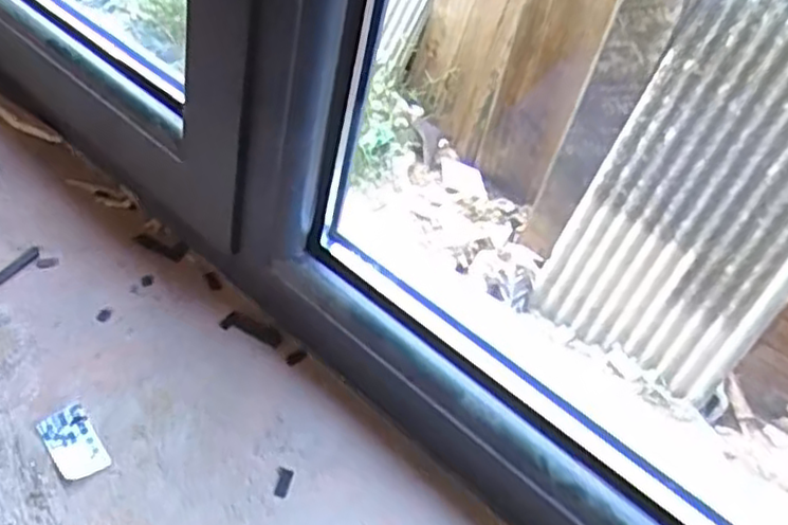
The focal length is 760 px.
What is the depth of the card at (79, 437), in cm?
48.6
